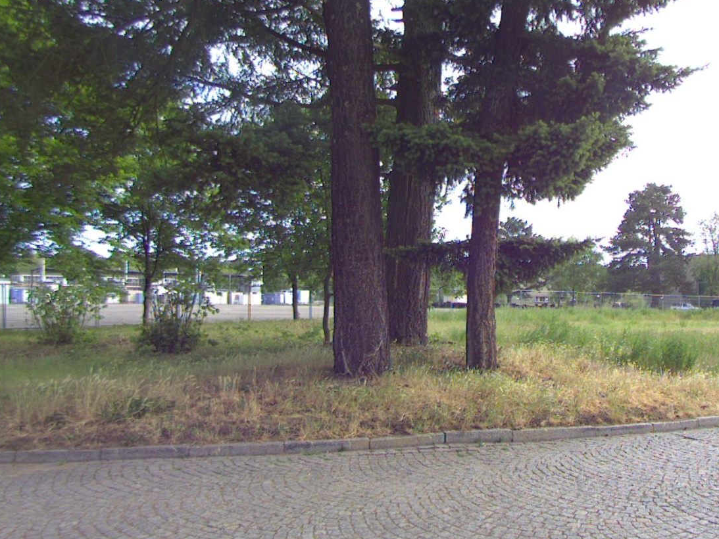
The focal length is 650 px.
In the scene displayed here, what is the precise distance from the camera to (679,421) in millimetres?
8131

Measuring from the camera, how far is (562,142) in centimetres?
757

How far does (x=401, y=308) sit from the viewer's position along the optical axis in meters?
11.8

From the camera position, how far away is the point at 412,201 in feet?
39.3

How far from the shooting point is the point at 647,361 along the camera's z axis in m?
12.3

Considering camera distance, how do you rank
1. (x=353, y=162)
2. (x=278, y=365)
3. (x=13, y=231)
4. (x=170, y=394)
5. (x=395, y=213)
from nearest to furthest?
(x=170, y=394)
(x=353, y=162)
(x=278, y=365)
(x=395, y=213)
(x=13, y=231)

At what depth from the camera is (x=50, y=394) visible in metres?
8.89

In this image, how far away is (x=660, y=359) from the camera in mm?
12430

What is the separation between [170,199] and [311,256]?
656 centimetres

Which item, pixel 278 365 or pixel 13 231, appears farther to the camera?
pixel 13 231

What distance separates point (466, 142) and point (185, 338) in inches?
352

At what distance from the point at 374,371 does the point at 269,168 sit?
9.57ft

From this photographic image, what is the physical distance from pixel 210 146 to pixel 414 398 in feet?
12.2

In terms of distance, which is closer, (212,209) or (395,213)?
(212,209)

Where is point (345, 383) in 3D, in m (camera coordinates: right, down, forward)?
(-0.17, 1.45, 8.54)

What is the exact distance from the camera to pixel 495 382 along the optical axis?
834 cm

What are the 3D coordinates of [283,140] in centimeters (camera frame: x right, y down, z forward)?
(-86, -144, 767)

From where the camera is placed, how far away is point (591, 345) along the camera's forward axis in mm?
13296

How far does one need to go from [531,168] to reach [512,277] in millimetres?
2702

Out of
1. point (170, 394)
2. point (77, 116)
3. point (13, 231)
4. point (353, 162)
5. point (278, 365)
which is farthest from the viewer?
point (13, 231)

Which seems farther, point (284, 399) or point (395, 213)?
point (395, 213)

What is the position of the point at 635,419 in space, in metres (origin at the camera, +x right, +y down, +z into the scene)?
(3.55, 1.85, 8.03)

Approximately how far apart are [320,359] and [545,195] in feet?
13.0
